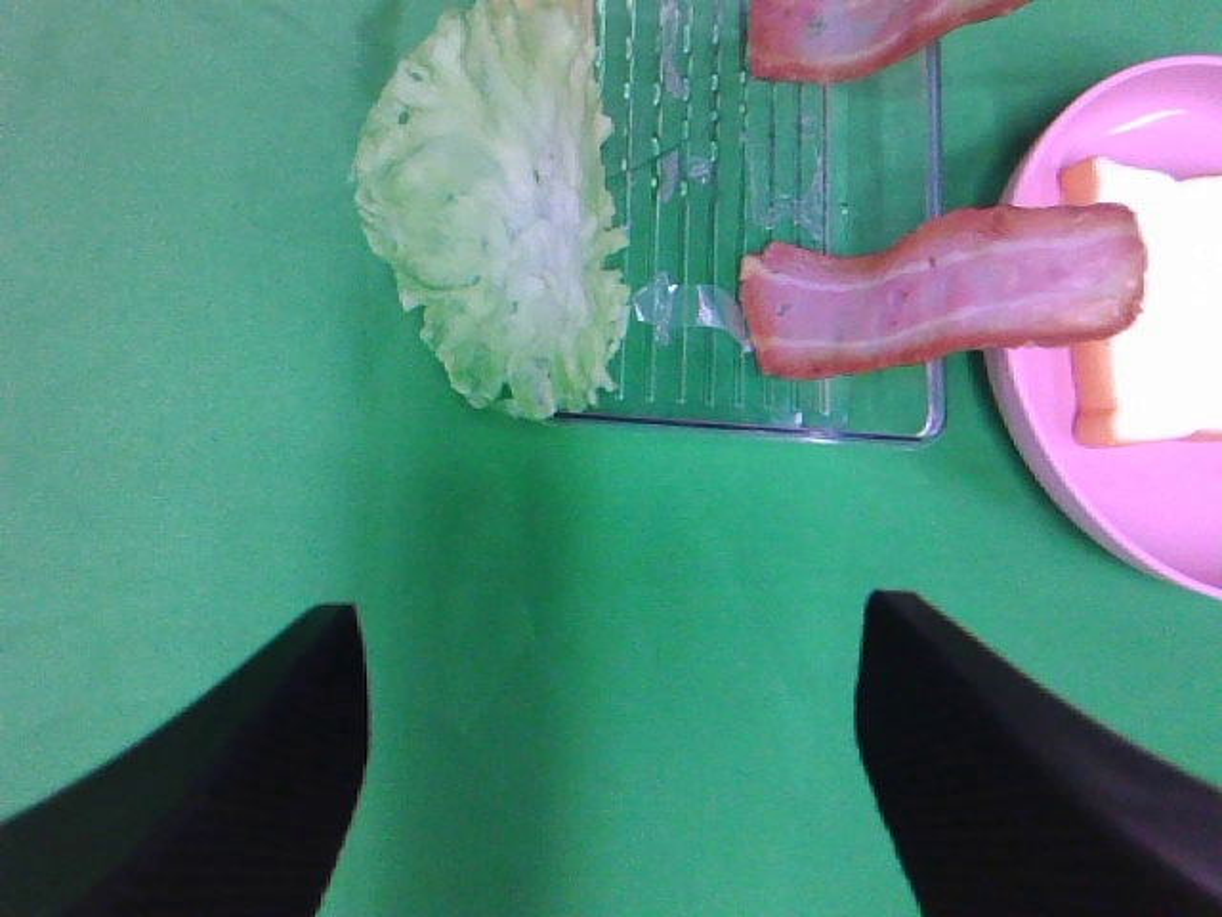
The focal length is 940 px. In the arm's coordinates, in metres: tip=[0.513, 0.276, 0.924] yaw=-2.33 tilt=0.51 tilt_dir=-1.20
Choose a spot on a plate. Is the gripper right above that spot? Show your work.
Plate: pixel (1148, 501)
Going straight down, the gripper lands at: (456, 565)
Offset right in the image ≈ 0.264 m
Offset up in the image ≈ 0.026 m
Image right, in the arm's axes = (cos(yaw), sin(yaw)) = (cos(-2.33), sin(-2.33)) = (-0.688, -0.725)
Image up, in the arm's axes = (-sin(yaw), cos(yaw)) = (0.725, -0.688)
Move = offset right × image right + offset up × image up = 0.264 × (-0.688, -0.725) + 0.026 × (0.725, -0.688) = (-0.163, -0.209) m
Goal = tip + move = (0.513, 0.276) + (-0.163, -0.209) = (0.350, 0.067) m
Length of the move = √((-0.163)² + (-0.209)²) = 0.265 m
Lined up (within 0.02 m)? 0.265 ≥ 0.02, so no
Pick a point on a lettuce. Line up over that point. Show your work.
Lettuce: pixel (485, 205)
Going straight down, the gripper lands at: (456, 565)
Offset right in the image ≈ -0.002 m
Offset up in the image ≈ 0.100 m
Image right, in the arm's axes = (cos(yaw), sin(yaw)) = (cos(-2.33), sin(-2.33)) = (-0.688, -0.725)
Image up, in the arm's axes = (-sin(yaw), cos(yaw)) = (0.725, -0.688)
Move = offset right × image right + offset up × image up = -0.002 × (-0.688, -0.725) + 0.100 × (0.725, -0.688) = (0.074, -0.067) m
Goal = tip + move = (0.513, 0.276) + (0.074, -0.067) = (0.587, 0.209) m
Length of the move = √(0.074² + (-0.067)²) = 0.100 m
Lined up already (within 0.02 m)? 0.100 ≥ 0.02, so no
